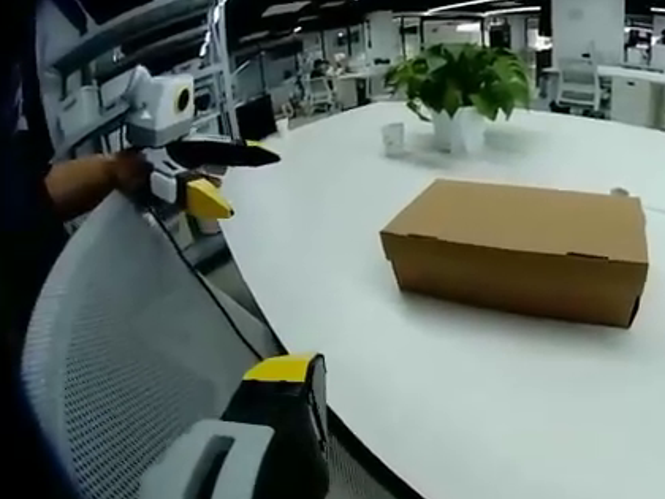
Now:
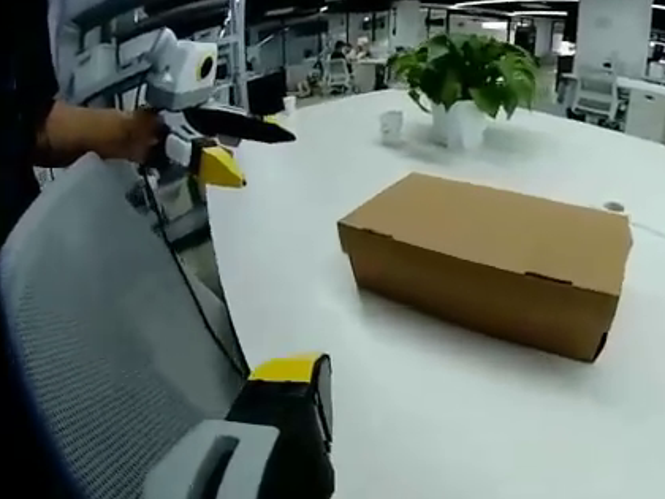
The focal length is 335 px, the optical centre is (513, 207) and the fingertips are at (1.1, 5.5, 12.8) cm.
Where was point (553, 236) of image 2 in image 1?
[579, 222]
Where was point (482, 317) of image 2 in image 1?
[524, 300]
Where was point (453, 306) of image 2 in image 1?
[496, 294]
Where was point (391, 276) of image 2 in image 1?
[433, 274]
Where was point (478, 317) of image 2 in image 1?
[520, 301]
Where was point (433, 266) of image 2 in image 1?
[474, 260]
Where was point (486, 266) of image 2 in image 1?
[528, 253]
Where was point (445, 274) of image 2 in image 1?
[485, 265]
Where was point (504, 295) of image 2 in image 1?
[545, 277]
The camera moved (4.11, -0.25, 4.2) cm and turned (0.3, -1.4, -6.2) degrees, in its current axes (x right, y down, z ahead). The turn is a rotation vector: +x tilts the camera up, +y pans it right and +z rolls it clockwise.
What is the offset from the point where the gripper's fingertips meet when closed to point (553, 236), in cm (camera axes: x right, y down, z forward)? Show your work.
Match in image 1: (579, 222)
Lens distortion: small
Corrected for the turn = (579, 222) rotated by (-0.3, 1.4, 6.2) degrees = (585, 231)
Parallax in x = 585 - 553 = 32 px
Pixels from centre = 585 - 513 = 72 px
Depth = (focal length × move right - pixels from centre × move ahead) / parallax = (335 × 4.11 - 72 × 4.2) / 32 = (1376.85 - 302.4) / 32 = 1074.45 / 32 = 33.6 cm
Right of the camera = (x - centre x) × depth / focal length = (553 - 513) × 33.6 / 335 = 4.0 cm
Down from the camera = (y - centre y) × depth / focal length = (236 - 207) × 33.6 / 335 = 2.9 cm
From the fingertips = (right, down, depth) - fingertips = (4.0, 2.9, 33.6) - (1.1, 5.5, 12.8) = (2.9, -2.6, 20.8) cm
Would closing now pinch that exact spot? no
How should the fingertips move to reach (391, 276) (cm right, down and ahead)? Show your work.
Match in image 1: (433, 274)
Lens distortion: too large to triangulate
Depth ≈ 34.0 cm
Right of the camera ≈ -13.1 cm
Down from the camera ≈ 7.4 cm
From the fingertips = (right, down, depth) - fingertips = (-13.1, 7.4, 34.0) - (1.1, 5.5, 12.8) = (-14.2, 1.9, 21.2) cm
Would closing now pinch that exact spot? no
